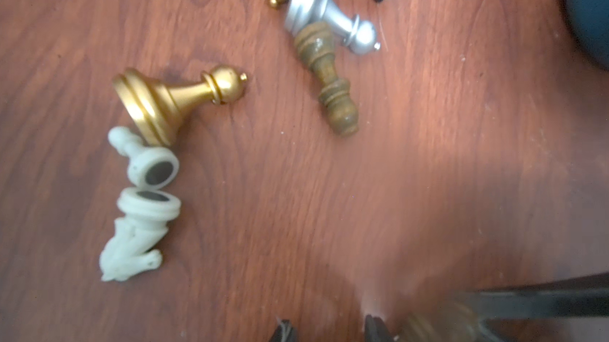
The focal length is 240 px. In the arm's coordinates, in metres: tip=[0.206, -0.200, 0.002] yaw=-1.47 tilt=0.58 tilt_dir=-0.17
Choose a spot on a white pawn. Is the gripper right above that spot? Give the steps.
White pawn: pixel (153, 165)
Spot straight below the gripper: (335, 321)
Error right in the picture: about -0.061 m
Error up in the picture: about 0.054 m
Picture right, in the arm's axes = (cos(yaw), sin(yaw)) = (cos(-1.47), sin(-1.47)) = (0.101, -0.995)
Picture up, in the arm's axes = (-sin(yaw), cos(yaw)) = (0.995, 0.101)
Move = error right * picture right + error up * picture up = -0.061 * (0.101, -0.995) + 0.054 * (0.995, 0.101) = (0.048, 0.066) m
New position = tip + move = (0.206, -0.200) + (0.048, 0.066) = (0.254, -0.134) m
Distance to move = sqrt(0.048^2 + 0.066^2) = 0.082 m
Lined up (within 0.02 m)? 0.082 >= 0.02, so no
